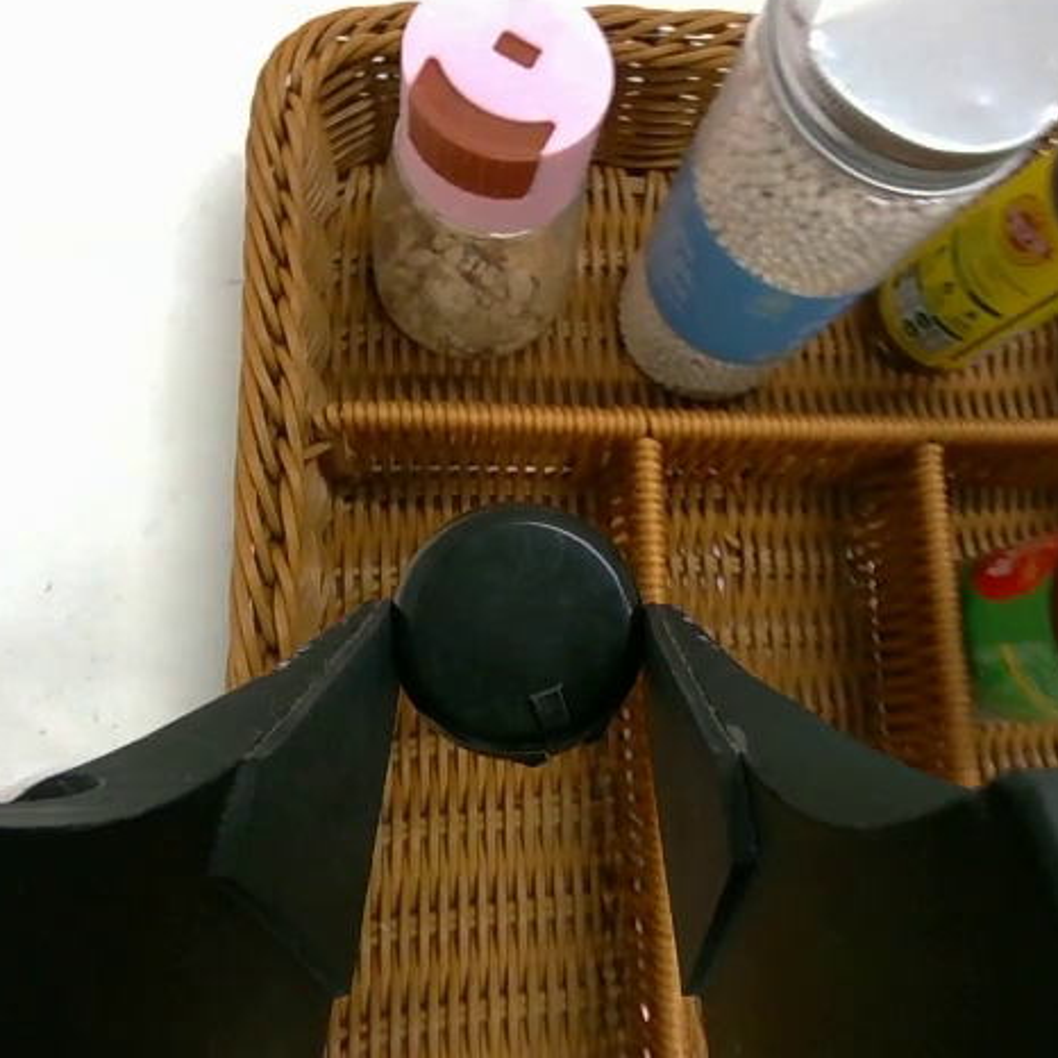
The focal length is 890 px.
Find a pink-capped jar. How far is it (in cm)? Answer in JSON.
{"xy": [505, 64], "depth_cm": 19.1}
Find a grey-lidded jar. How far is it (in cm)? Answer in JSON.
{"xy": [884, 94], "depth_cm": 15.4}
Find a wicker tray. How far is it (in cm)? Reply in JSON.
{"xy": [807, 514], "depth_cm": 29.8}
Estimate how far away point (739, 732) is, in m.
0.088
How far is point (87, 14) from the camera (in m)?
0.303
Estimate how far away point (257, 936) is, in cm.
7.8
